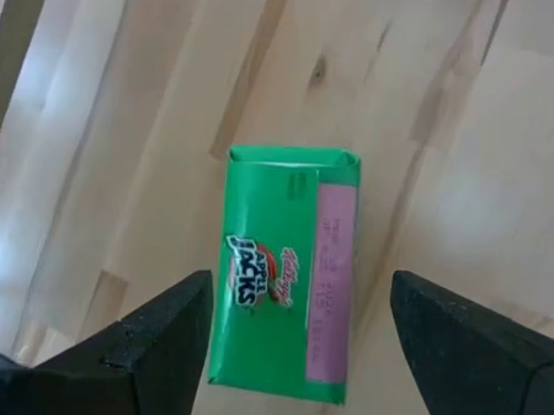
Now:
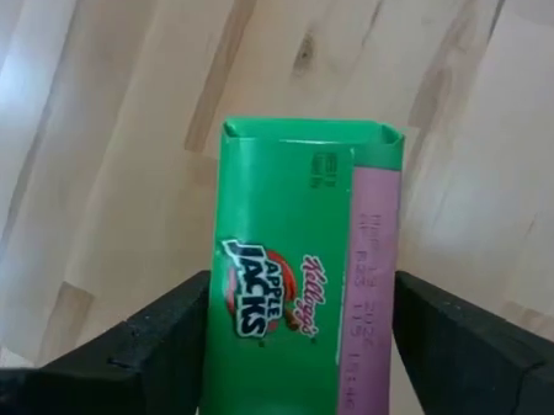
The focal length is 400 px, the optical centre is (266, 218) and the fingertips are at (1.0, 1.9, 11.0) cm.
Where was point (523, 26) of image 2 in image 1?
[514, 53]
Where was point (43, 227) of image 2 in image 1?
[85, 222]
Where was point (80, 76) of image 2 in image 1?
[121, 86]
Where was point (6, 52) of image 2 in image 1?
[57, 64]
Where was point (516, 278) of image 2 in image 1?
[502, 274]
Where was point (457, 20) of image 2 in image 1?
[454, 46]
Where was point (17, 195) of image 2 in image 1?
[63, 193]
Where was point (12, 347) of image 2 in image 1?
[56, 326]
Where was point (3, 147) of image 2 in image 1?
[51, 151]
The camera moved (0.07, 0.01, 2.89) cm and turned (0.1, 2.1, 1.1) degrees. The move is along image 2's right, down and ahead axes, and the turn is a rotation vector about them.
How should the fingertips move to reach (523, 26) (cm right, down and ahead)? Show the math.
Match in image 1: (514, 53)
Lens distortion: small
Without the rotation = (514, 53) rotated by (-0.1, -2.1, -1.1) degrees = (491, 53)
Disparity in x = 491 - 523 = -32 px
Pixels from centre = 491 - 266 = 225 px
Depth = (focal length * move right - pixels from centre * move ahead) / disparity = (400 * 0.07 - 225 * 2.89) / (-32) = (28 - 650.25) / (-32) = -622.25 / (-32) = 19.4 cm
Right of the camera: about 12.6 cm
Down from the camera: about -9.4 cm
From the fingertips = (right, down, depth) - fingertips = (12.6, -9.4, 19.4) - (1.0, 1.9, 11.0) = (11.6, -11.3, 8.4) cm
Between the fingers? no
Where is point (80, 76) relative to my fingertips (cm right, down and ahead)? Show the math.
Match in image 1: (121, 86)
Lens distortion: small
Without the rotation = (121, 86) rotated by (-0.1, -2.1, -1.1) degrees = (102, 88)
Disparity in x = 102 - 80 = 22 px
Pixels from centre = 102 - 266 = -164 px
Depth = (focal length * move right - pixels from centre * move ahead) / disparity = (400 * 0.07 - (-164) * 2.89) / 22 = (28 - (-473.96)) / 22 = 501.96 / 22 = 22.8 cm
Right of the camera = (x - centre x) * depth / focal length = (80 - 266) * 22.8 / 400 = -10.6 cm
Down from the camera = (y - centre y) * depth / focal length = (76 - 218) * 22.8 / 400 = -8.1 cm
From the fingertips = (right, down, depth) - fingertips = (-10.6, -8.1, 22.8) - (1.0, 1.9, 11.0) = (-11.6, -10.0, 11.8) cm
Between the fingers? no
